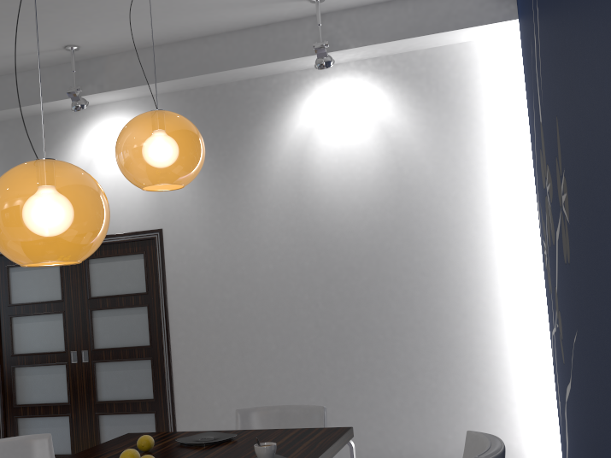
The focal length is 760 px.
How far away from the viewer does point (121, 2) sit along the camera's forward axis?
17.1 ft

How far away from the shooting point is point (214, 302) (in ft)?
20.2

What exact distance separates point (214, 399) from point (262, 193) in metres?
1.72

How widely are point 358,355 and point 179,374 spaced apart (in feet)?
4.98

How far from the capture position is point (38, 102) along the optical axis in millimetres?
6378

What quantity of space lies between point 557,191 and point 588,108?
53.8 inches

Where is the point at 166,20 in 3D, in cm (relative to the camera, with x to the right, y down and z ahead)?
(-103, -154, 560)

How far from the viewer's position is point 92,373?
643cm

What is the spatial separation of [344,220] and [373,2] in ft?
5.35

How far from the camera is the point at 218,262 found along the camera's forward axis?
6183 mm

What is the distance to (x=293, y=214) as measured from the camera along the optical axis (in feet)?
19.8

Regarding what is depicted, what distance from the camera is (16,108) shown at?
253 inches

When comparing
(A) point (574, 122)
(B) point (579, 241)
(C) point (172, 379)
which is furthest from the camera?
(C) point (172, 379)

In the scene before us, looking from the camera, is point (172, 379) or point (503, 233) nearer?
point (503, 233)

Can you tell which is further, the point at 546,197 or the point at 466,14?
the point at 466,14

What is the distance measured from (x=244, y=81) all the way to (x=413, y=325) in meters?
2.39

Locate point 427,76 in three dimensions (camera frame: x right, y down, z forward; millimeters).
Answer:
(925, -1156, 5859)

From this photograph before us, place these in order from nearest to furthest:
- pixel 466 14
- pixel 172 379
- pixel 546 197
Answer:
pixel 546 197
pixel 466 14
pixel 172 379

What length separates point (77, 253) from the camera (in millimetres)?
2140

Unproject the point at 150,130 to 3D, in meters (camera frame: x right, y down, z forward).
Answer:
(-0.59, -0.37, 2.87)

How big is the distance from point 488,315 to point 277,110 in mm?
2298

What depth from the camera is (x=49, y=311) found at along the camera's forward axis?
6579mm
